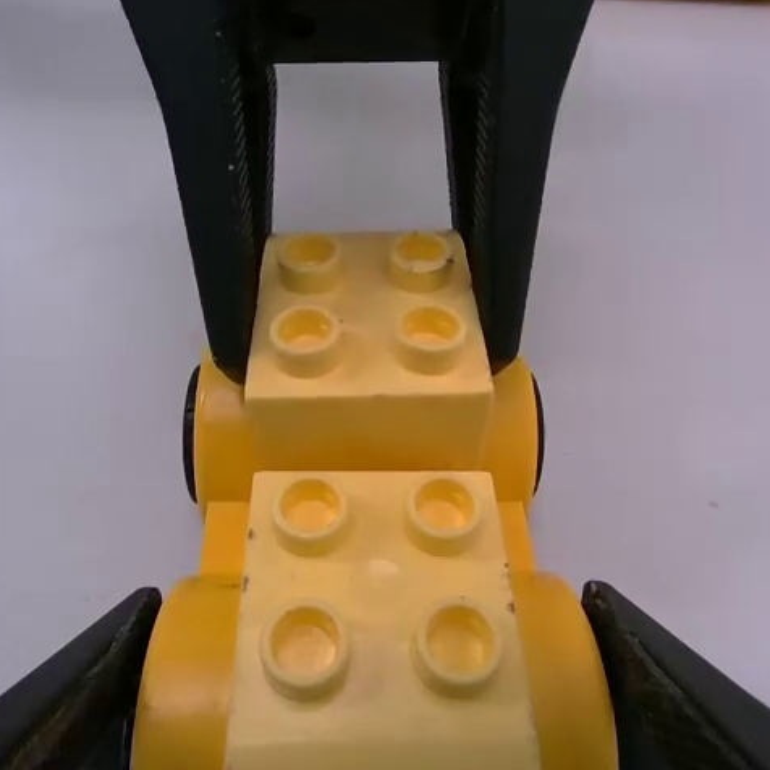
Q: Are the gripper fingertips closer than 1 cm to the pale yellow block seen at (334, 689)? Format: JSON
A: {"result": false}
